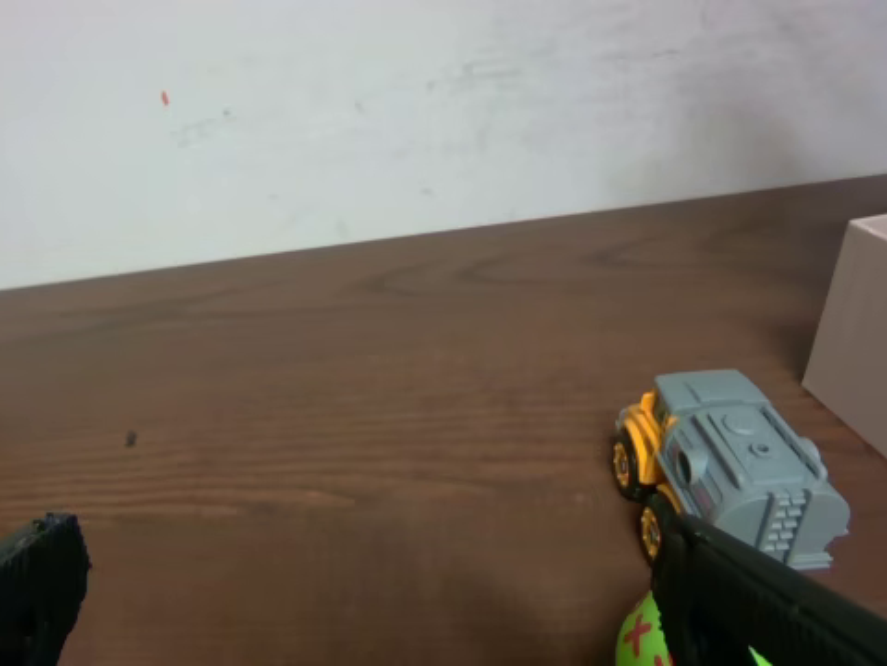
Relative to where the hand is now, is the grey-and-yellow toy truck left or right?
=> Right
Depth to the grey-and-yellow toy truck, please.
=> 226 mm
